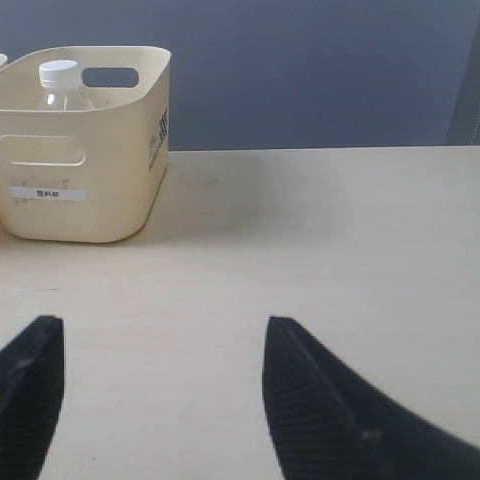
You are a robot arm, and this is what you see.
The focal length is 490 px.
- If I'm looking through this camera, how far away is the bottle, in mm? Number only.
= 475
- Is the bottle positioned to the left or right of the gripper in this frame?
= left
- Per the end effector's camera, does it need to go up or down to point at the bottle?
= up
